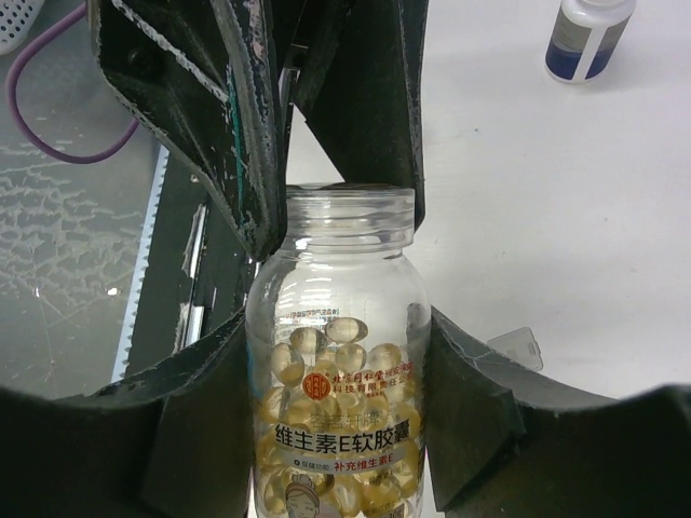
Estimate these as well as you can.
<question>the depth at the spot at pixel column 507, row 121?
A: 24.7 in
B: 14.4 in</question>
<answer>B</answer>
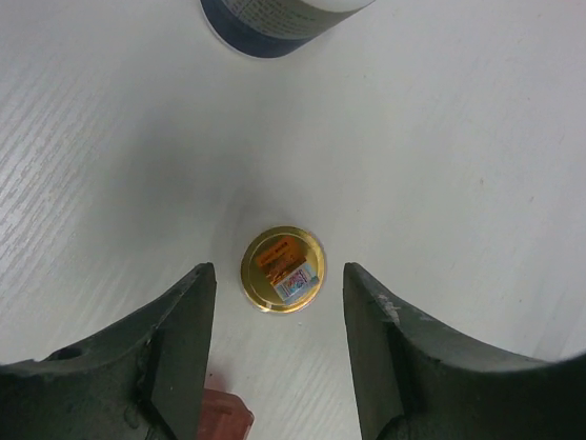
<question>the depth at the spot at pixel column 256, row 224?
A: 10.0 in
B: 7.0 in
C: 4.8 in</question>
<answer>B</answer>
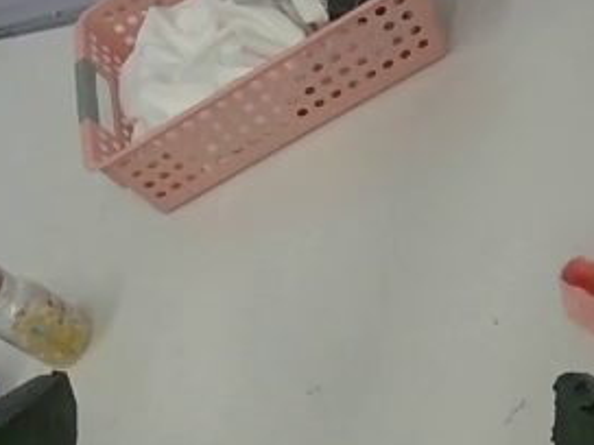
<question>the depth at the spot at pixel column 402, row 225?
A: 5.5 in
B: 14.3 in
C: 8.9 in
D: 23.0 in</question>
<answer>D</answer>
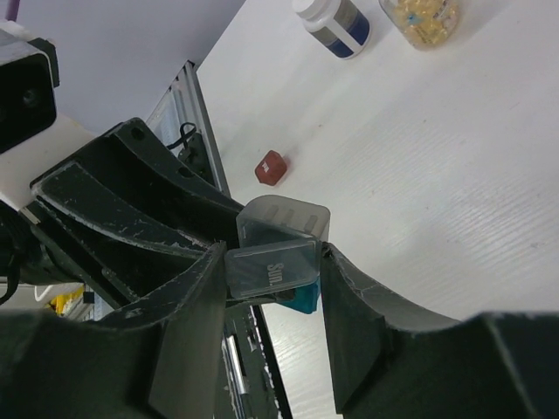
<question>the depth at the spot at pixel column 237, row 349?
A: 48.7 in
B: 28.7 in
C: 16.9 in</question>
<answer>C</answer>
